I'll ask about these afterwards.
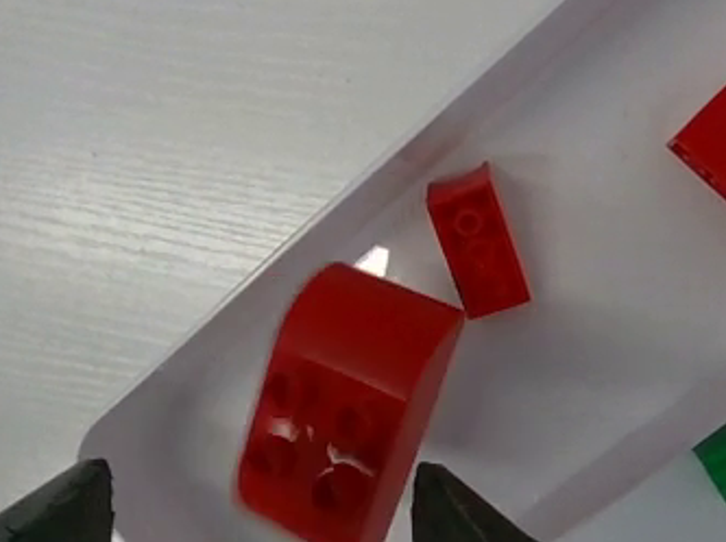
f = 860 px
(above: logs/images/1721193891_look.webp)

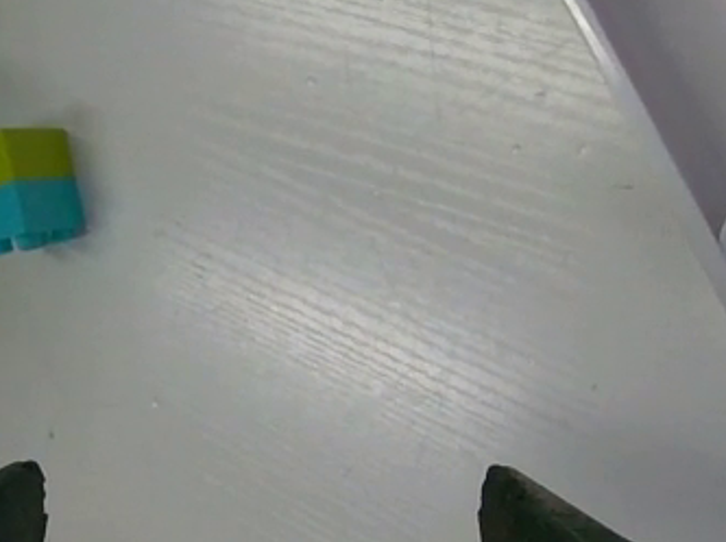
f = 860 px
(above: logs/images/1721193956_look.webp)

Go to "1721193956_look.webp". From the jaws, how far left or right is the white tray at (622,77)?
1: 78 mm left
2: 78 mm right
2
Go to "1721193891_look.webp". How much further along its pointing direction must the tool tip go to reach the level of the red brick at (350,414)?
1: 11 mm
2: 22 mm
2
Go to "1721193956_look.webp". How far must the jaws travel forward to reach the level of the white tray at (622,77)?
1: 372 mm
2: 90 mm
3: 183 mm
2
